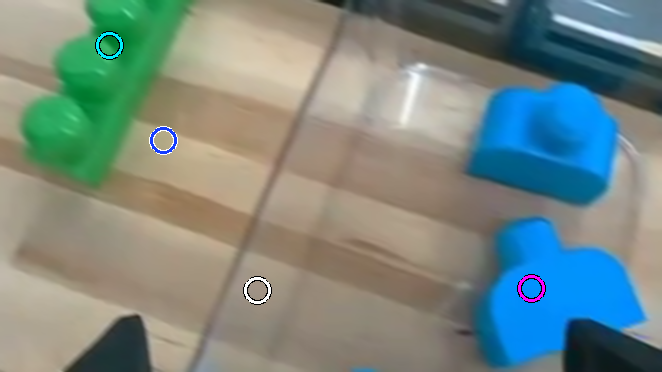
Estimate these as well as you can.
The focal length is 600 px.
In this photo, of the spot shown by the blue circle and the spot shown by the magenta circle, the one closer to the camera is the spot shown by the magenta circle.
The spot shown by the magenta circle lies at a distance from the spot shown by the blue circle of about 7.5 in.
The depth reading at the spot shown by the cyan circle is 11.6 in.
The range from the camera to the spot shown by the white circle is 11.0 in.
